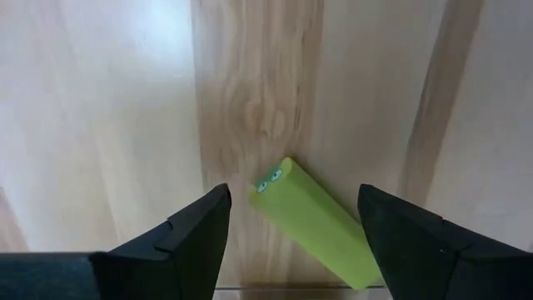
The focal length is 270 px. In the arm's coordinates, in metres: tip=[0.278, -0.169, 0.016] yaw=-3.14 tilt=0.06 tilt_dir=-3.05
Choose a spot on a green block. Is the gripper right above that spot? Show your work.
Green block: at (289, 198)
Spot straight below the gripper: (293, 196)
Offset right in the picture ≈ -0.002 m
Offset up in the picture ≈ -0.001 m
Picture right, in the arm's axes = (cos(yaw), sin(yaw)) = (cos(-3.14), sin(-3.14)) = (-1.000, -0.002)
Picture up, in the arm's axes = (-sin(yaw), cos(yaw)) = (0.002, -1.000)
Move = offset right * picture right + offset up * picture up = -0.002 * (-1.000, -0.002) + (-0.001) * (0.002, -1.000) = (0.002, 0.001) m
New position = tip + move = (0.278, -0.169) + (0.002, 0.001) = (0.280, -0.168) m
Length of the move = sqrt(0.002^2 + 0.001^2) = 0.002 m
Lined up (within 0.02 m)? 0.002 < 0.02, so yes
